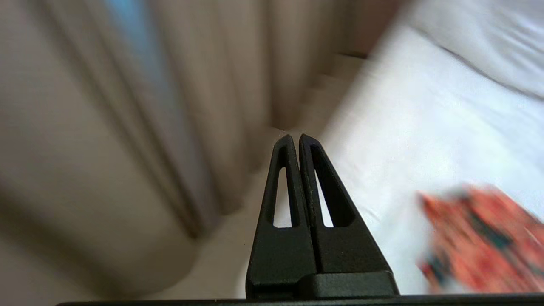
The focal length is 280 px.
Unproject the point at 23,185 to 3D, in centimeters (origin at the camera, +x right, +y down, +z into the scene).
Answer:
(-59.7, 6.6, 65.8)

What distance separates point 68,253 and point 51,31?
64.9 centimetres

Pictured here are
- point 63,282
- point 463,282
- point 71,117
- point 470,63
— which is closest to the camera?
point 463,282

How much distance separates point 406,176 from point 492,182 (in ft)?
0.692

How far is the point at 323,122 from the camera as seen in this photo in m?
2.054

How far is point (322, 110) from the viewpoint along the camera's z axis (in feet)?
7.010

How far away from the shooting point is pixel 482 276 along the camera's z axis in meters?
0.519

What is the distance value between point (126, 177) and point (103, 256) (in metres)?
0.316

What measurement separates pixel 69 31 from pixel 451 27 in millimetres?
1357

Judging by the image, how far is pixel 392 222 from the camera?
65.1 centimetres

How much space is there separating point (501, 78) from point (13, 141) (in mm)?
1413

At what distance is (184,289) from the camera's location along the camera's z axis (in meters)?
1.277

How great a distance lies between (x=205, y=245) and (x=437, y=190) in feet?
3.623

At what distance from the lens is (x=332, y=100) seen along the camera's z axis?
2.194 metres

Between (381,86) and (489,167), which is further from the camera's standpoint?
(381,86)

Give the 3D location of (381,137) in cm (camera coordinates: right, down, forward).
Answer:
(32.2, -6.2, 82.2)

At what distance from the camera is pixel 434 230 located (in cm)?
62.8

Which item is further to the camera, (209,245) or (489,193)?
(209,245)

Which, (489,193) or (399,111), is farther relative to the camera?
(399,111)

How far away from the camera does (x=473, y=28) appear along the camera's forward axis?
1087mm

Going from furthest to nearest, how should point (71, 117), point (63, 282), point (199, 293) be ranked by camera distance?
point (199, 293)
point (63, 282)
point (71, 117)

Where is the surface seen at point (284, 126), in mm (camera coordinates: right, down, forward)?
(78, -220, 1928)

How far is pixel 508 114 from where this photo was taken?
2.786 feet
